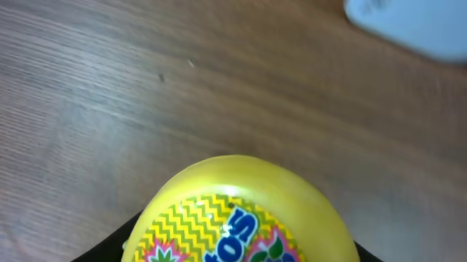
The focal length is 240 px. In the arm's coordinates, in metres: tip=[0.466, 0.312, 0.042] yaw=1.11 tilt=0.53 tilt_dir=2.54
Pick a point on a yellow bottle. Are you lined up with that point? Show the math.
Yellow bottle: pixel (236, 211)
Spot straight below the gripper: (230, 217)
Offset right in the picture ≈ -0.002 m
Offset up in the picture ≈ 0.011 m
Picture right, in the arm's axes = (cos(yaw), sin(yaw)) = (cos(1.11), sin(1.11)) = (0.445, 0.896)
Picture up, in the arm's axes = (-sin(yaw), cos(yaw)) = (-0.896, 0.445)
Move = offset right × picture right + offset up × picture up = -0.002 × (0.445, 0.896) + 0.011 × (-0.896, 0.445) = (-0.011, 0.003) m
Target = tip + move = (0.466, 0.312) + (-0.011, 0.003) = (0.455, 0.315) m
Length of the move = √((-0.011)² + 0.003²) = 0.011 m
Lined up (within 0.02 m)? 0.011 < 0.02, so yes
